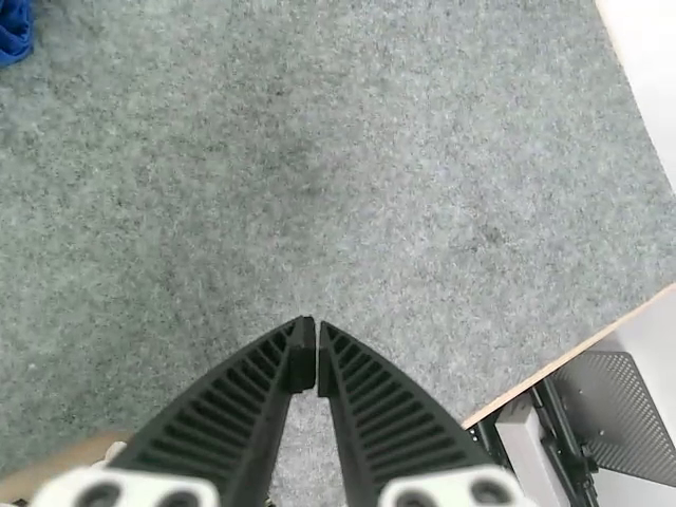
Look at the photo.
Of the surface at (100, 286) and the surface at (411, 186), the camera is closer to the surface at (100, 286).
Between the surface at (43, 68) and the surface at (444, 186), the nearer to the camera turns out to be the surface at (43, 68).
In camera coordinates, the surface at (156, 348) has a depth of 24.4 centimetres.
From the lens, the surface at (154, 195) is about 25.3 centimetres away.
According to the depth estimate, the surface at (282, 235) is 27.6 centimetres from the camera.
